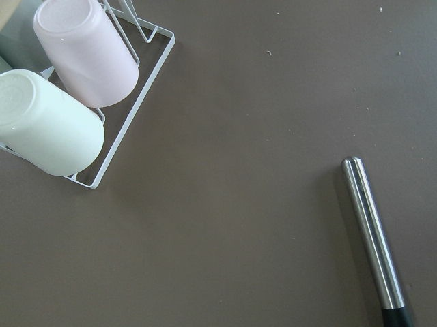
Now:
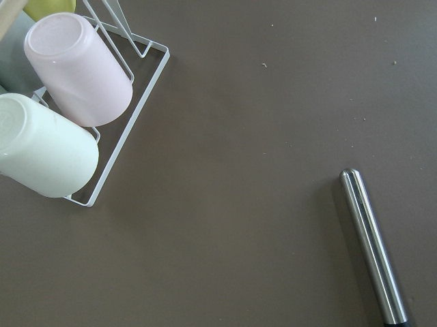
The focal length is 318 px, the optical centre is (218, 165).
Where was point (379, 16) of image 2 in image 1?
[385, 6]
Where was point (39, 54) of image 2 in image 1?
[48, 31]
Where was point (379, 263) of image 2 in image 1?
[378, 250]
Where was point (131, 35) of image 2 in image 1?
[137, 19]
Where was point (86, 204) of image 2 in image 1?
[90, 185]
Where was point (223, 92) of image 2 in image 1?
[228, 79]
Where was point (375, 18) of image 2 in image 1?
[380, 9]
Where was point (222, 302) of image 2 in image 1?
[222, 284]
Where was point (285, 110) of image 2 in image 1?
[289, 97]
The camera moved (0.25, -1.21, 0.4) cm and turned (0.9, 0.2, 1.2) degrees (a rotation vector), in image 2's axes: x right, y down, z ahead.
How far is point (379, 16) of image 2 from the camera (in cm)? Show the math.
Match in image 1: (385, 6)
Lens distortion: small
Without the rotation = (385, 6) rotated by (-0.9, -0.2, -1.2) degrees = (379, 9)
Disparity in y = 9 - 16 = -7 px, too small to triangulate
Depth by eye ≈ 44.6 cm
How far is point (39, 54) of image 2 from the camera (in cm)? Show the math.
Match in image 1: (48, 31)
Lens distortion: small
Without the rotation = (48, 31) rotated by (-0.9, -0.2, -1.2) degrees = (45, 40)
Disparity in y = 40 - 54 = -14 px
Pixels from centre = 40 - 165 = -125 px
Depth = (focal length * move down - pixels from centre * move ahead) / disparity = (318 * (-1.21) - (-125) * 0.4) / (-14) = (-384.78 - (-50)) / (-14) = -334.78 / (-14) = 23.9 cm
